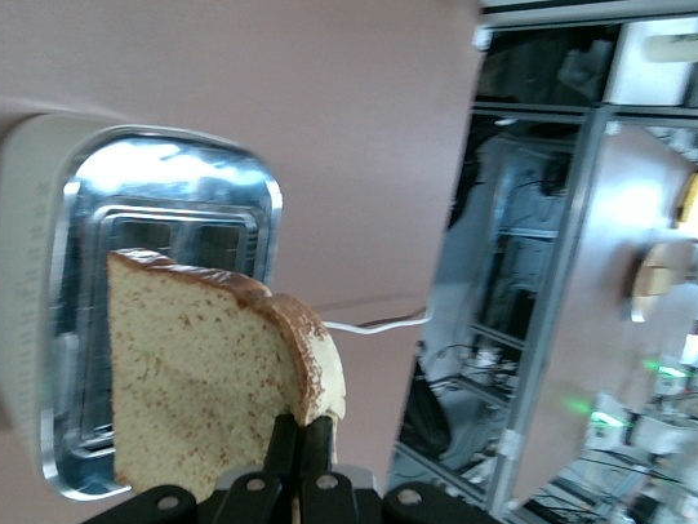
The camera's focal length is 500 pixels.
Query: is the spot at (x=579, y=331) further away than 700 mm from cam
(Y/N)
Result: Y
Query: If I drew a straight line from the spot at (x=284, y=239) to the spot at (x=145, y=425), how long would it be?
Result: Straight line: 423 mm.
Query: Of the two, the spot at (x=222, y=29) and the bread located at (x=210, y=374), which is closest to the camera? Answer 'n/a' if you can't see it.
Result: The bread located at (x=210, y=374) sits closer.
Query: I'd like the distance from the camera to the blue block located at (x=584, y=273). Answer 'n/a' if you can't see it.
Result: n/a
